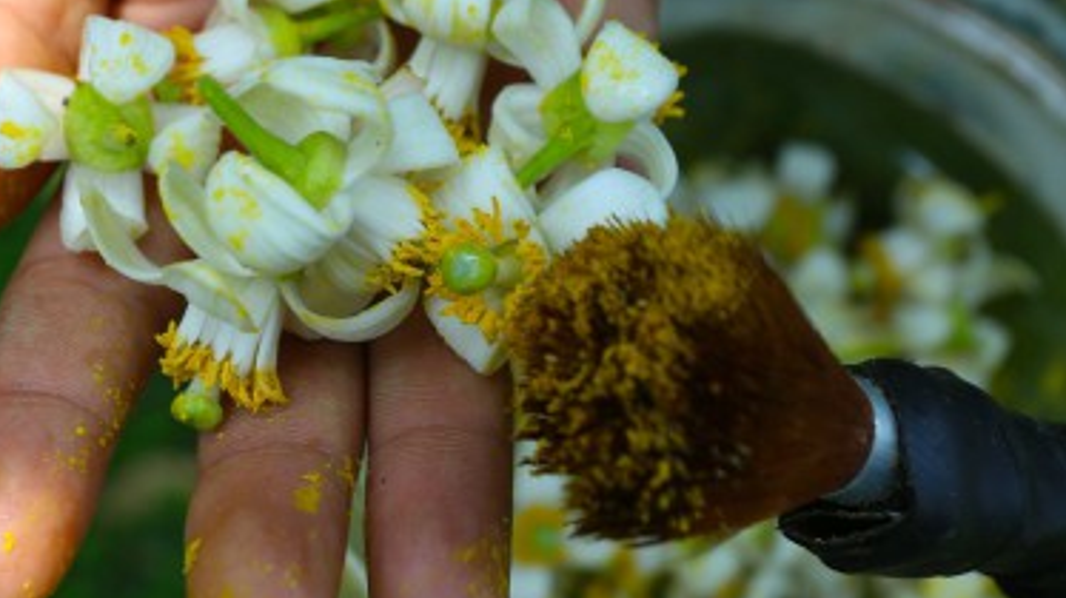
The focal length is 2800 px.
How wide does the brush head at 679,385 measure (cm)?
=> 3.5 centimetres
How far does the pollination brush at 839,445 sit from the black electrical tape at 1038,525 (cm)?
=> 2.5 centimetres
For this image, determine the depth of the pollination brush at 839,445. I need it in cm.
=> 29.8 centimetres
